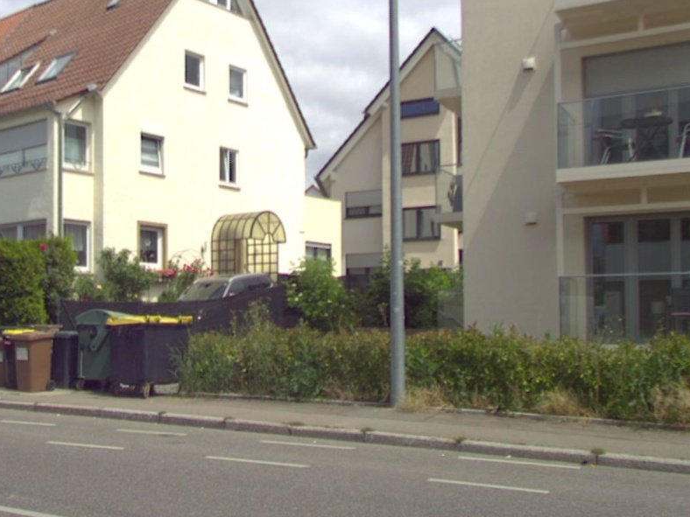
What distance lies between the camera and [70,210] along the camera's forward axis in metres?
24.5

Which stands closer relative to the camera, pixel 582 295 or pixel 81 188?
pixel 582 295

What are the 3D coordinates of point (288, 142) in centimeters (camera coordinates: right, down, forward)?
(-217, -426, 3335)

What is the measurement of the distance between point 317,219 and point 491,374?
75.9 feet

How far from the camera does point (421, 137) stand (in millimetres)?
38648

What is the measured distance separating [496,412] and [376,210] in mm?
28109

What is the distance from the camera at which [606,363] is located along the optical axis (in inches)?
473

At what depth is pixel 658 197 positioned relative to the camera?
16095mm

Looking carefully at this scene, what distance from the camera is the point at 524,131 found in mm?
16959

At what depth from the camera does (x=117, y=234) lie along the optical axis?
25.5 m

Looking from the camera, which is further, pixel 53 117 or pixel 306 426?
pixel 53 117

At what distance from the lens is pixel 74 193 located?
2467cm

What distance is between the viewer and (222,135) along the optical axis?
1179 inches

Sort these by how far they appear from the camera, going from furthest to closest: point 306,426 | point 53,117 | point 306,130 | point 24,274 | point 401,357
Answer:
point 306,130
point 53,117
point 24,274
point 401,357
point 306,426

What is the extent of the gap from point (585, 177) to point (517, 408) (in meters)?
4.21

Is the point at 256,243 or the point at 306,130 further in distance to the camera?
the point at 306,130

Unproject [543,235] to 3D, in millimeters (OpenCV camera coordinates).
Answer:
(3398, -388, 16717)

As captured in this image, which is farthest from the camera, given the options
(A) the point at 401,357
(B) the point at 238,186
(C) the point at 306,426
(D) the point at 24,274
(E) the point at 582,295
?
(B) the point at 238,186

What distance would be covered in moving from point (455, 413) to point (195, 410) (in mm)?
3630

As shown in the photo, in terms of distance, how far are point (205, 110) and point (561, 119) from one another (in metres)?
15.8

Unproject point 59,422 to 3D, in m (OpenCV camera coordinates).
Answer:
(-4.07, 2.30, 12.00)

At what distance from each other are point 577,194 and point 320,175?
24396 millimetres

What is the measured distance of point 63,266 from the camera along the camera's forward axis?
76.1ft
